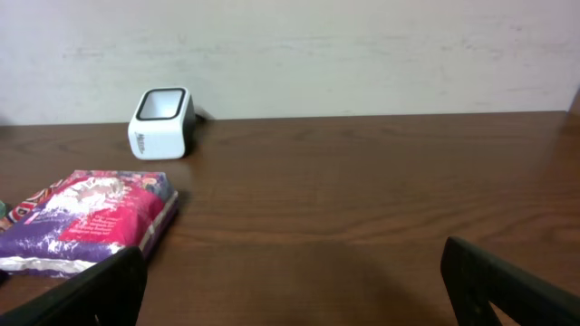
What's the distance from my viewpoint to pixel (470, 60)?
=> 54.2cm, roughly.
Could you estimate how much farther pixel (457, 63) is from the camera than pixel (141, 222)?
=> 25.3cm farther.
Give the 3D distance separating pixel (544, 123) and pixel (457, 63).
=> My estimate is 20.2cm.
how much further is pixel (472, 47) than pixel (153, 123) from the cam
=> by 7.5cm
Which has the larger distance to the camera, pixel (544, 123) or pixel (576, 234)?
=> Pixel (544, 123), by depth.
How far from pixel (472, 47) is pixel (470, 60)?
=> Roughly 2.3cm.
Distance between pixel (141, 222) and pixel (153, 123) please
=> The distance is about 21.2cm.
